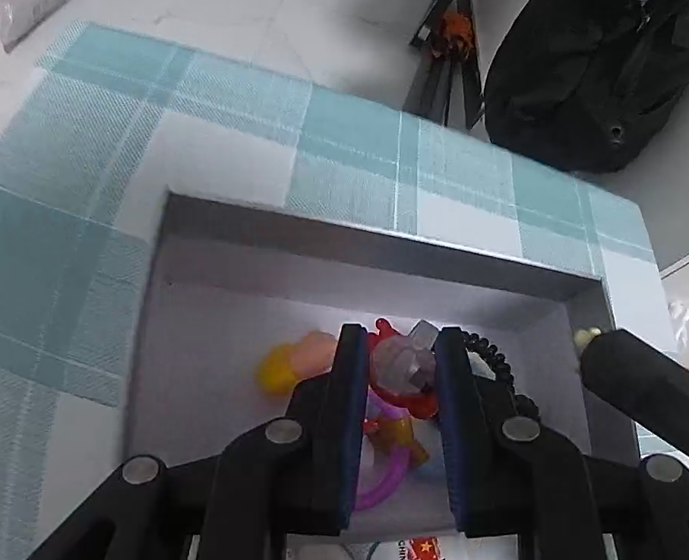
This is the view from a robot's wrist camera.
[request] Work out how far the surface at (578,116) is from the surface at (636,555). Measure in mm. Leave out the unit.
[reply] 472
[request] How distant is the surface at (468,94) from the surface at (286,336) in mm? Leave out the unit.
[reply] 894
[request] Estimate depth: the surface at (684,187). Measure in mm. Leave out the unit.
[reply] 395
[request] Give the depth of the surface at (231,35) relative to the camera. Measure in mm. Leave out the unit.
[reply] 836
[request] For my depth test, please say which of the surface at (468,94) and the surface at (578,116) is the farther object.
[reply] surface at (468,94)
[request] The surface at (304,99) vs the surface at (286,336): is the first one nearer the camera? Reply YES or NO.
[reply] NO
